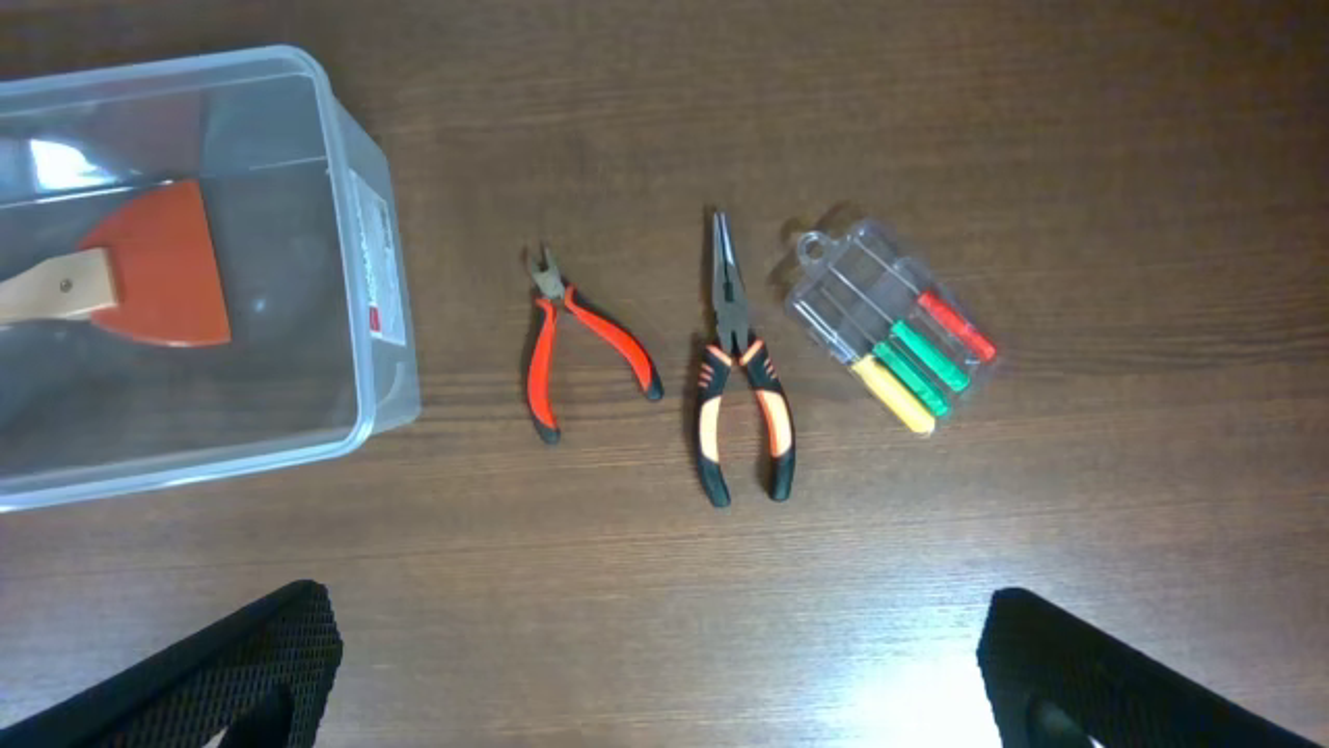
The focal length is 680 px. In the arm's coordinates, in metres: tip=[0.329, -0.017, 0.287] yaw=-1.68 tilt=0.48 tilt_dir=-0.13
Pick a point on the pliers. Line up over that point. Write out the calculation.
Pliers: pixel (547, 277)
Where the gripper would land: (655, 457)
Offset right in the image ≈ -0.064 m
Offset up in the image ≈ 0.104 m
Image right, in the arm's axes = (cos(yaw), sin(yaw)) = (cos(-1.68), sin(-1.68)) = (-0.109, -0.994)
Image up, in the arm's axes = (-sin(yaw), cos(yaw)) = (0.994, -0.109)
Move = offset right × image right + offset up × image up = -0.064 × (-0.109, -0.994) + 0.104 × (0.994, -0.109) = (0.110, 0.052) m
Target = tip + move = (0.329, -0.017) + (0.110, 0.052) = (0.439, 0.035) m
Length of the move = √(0.110² + 0.052²) = 0.122 m
Lined up already (within 0.02 m)? 0.122 ≥ 0.02, so no
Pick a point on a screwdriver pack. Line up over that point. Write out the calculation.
Screwdriver pack: pixel (869, 302)
Where the gripper would land: (655, 457)
Offset right in the image ≈ 0.124 m
Offset up in the image ≈ 0.092 m
Image right, in the arm's axes = (cos(yaw), sin(yaw)) = (cos(-1.68), sin(-1.68)) = (-0.109, -0.994)
Image up, in the arm's axes = (-sin(yaw), cos(yaw)) = (0.994, -0.109)
Move = offset right × image right + offset up × image up = 0.124 × (-0.109, -0.994) + 0.092 × (0.994, -0.109) = (0.078, -0.133) m
Target = tip + move = (0.329, -0.017) + (0.078, -0.133) = (0.407, -0.150) m
Length of the move = √(0.078² + (-0.133)²) = 0.154 m
Lined up already (within 0.02 m)? 0.154 ≥ 0.02, so no
